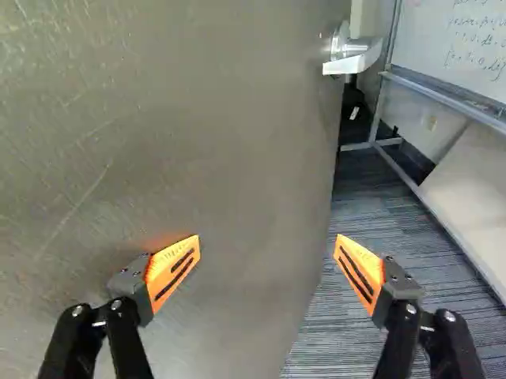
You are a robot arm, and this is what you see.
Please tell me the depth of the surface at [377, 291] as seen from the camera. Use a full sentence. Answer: The surface at [377, 291] is at a depth of 11.7 cm.
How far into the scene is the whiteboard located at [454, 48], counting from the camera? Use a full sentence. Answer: The depth at the whiteboard located at [454, 48] is 81.0 cm.
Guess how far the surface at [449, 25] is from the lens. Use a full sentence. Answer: The depth at the surface at [449, 25] is 81.0 cm.
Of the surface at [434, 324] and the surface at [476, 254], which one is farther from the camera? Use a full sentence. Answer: Checking the surface at [476, 254] against the surface at [434, 324], the farther from the camera turns out to be the surface at [476, 254].
